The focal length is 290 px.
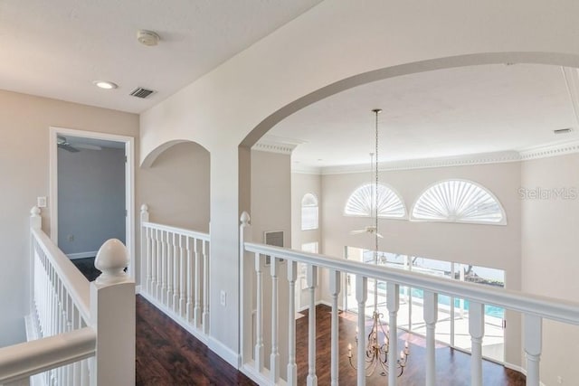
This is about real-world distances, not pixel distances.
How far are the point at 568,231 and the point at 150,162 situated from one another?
244 inches

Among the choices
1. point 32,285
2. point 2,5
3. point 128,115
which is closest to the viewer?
point 2,5

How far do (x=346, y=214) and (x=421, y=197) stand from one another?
2.25 meters

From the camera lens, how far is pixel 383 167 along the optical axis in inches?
318

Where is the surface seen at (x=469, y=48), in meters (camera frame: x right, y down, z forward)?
(0.73, -0.59, 1.20)

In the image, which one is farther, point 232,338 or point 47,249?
point 232,338

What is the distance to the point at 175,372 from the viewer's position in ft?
7.16

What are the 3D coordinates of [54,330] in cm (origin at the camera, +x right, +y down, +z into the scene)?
(-123, 72, 155)

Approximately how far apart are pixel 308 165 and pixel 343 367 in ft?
17.6

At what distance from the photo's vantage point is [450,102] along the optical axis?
10.3 feet

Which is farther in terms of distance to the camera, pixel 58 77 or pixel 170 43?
pixel 58 77

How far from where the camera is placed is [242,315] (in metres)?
2.23

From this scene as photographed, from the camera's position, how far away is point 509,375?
573 cm

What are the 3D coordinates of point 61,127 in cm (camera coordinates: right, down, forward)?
(-270, -78, 348)

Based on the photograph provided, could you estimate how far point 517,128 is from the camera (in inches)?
164

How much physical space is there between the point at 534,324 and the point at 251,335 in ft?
5.98

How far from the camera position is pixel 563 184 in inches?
185

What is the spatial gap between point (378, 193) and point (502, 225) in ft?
9.89

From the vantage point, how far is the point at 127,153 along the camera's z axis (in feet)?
13.0

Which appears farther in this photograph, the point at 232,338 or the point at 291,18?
the point at 232,338

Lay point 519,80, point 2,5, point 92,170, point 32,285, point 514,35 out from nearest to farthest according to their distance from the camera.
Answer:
point 514,35, point 2,5, point 519,80, point 32,285, point 92,170

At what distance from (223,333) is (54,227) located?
101 inches

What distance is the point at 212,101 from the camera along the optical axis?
260 cm
